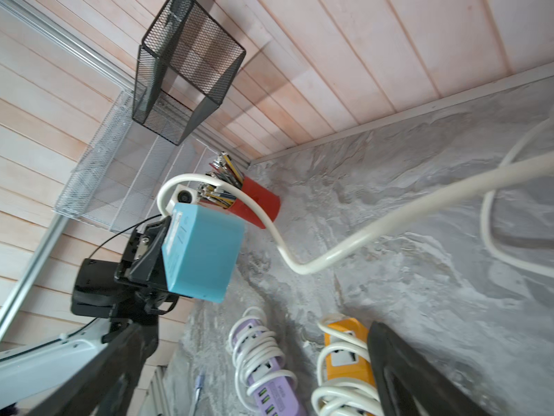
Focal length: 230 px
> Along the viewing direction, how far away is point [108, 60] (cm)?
roughly 62.6 cm
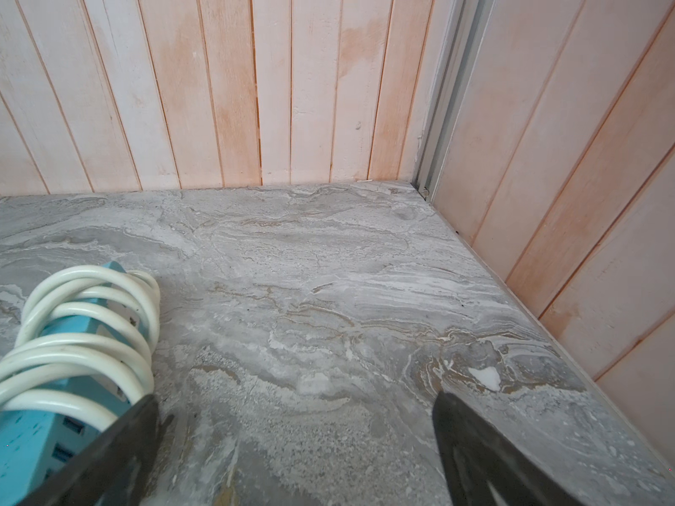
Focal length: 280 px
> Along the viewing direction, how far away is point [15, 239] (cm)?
roughly 29.8 cm
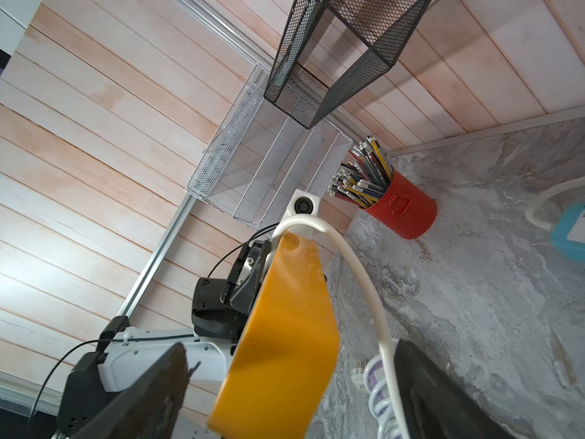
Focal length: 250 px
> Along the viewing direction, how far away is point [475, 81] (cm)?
roughly 41.1 cm
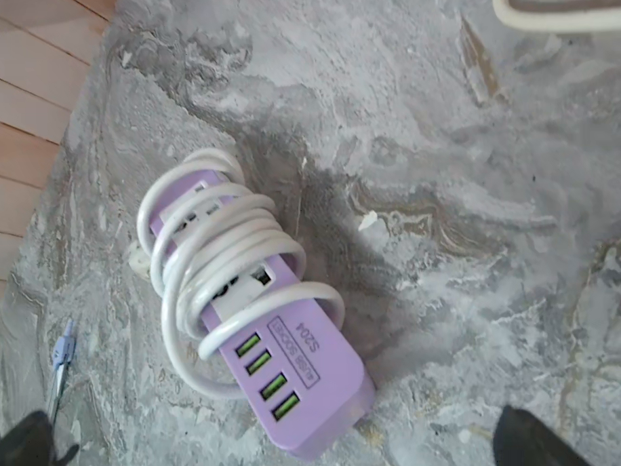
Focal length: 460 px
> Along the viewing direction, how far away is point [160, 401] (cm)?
roughly 32.8 cm
